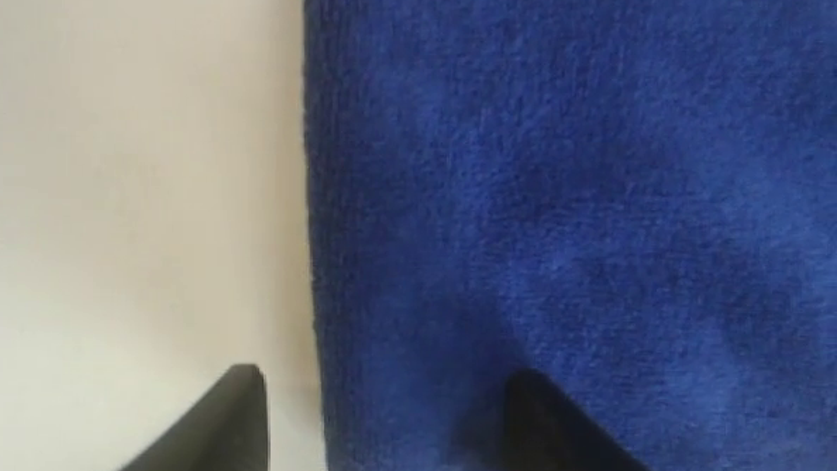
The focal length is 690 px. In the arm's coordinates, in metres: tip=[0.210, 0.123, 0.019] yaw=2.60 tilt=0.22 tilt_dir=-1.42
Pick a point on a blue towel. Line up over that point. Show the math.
Blue towel: pixel (572, 126)
Where the gripper would land: (380, 423)
Error right in the image ≈ 0.029 m
Error up in the image ≈ 0.051 m
Image right, in the arm's axes = (cos(yaw), sin(yaw)) = (cos(2.60), sin(2.60)) = (-0.857, 0.516)
Image up, in the arm's axes = (-sin(yaw), cos(yaw)) = (-0.516, -0.857)
Move = error right × image right + error up × image up = 0.029 × (-0.857, 0.516) + 0.051 × (-0.516, -0.857) = (-0.051, -0.029) m
New position = tip + move = (0.210, 0.123) + (-0.051, -0.029) = (0.159, 0.094) m
Distance to move = √((-0.051)² + (-0.029)²) = 0.059 m
Lined up before moving (within 0.02 m)? 0.059 ≥ 0.02, so no
